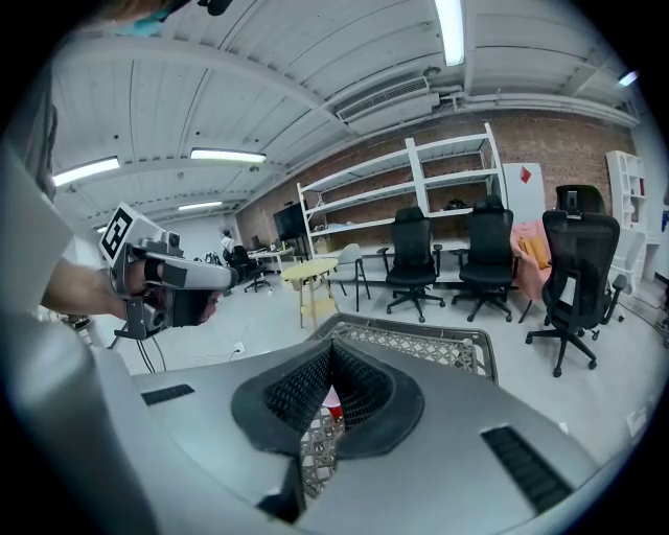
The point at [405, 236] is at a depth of 5.9ft.
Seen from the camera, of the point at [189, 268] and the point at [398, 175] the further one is the point at [398, 175].
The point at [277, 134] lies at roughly 7.3ft from the camera.
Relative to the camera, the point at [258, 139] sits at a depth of 7.2ft.
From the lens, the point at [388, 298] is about 6.6ft away.
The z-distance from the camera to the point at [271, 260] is 16.1ft.
